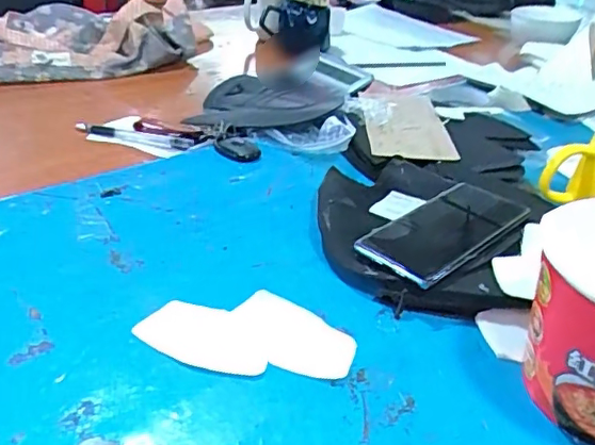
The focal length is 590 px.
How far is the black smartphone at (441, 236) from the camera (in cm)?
48.2
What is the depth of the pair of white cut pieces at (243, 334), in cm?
40.8
